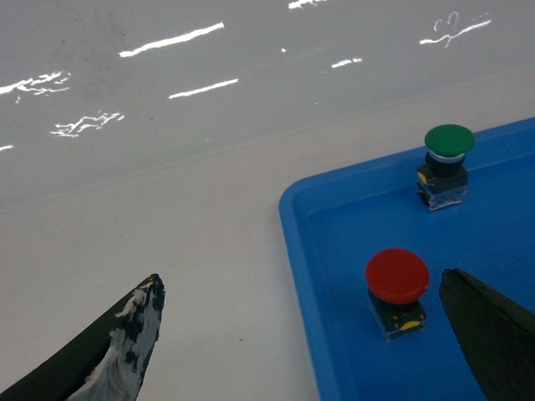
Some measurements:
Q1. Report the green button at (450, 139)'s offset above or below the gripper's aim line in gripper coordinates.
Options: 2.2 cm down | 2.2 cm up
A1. 2.2 cm down

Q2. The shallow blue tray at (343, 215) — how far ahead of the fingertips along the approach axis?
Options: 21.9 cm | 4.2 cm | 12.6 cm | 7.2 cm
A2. 21.9 cm

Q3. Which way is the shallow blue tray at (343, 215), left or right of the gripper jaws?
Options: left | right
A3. right

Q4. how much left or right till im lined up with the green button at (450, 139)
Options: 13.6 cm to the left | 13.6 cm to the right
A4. 13.6 cm to the right

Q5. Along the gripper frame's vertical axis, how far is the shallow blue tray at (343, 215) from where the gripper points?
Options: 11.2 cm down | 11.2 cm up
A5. 11.2 cm down

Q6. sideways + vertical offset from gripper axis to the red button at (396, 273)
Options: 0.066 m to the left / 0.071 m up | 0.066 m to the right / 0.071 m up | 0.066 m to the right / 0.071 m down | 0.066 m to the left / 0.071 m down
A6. 0.066 m to the right / 0.071 m down

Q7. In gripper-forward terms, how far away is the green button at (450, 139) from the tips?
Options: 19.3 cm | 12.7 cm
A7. 19.3 cm

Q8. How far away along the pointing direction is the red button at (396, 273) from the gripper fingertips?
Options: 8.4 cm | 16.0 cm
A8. 8.4 cm

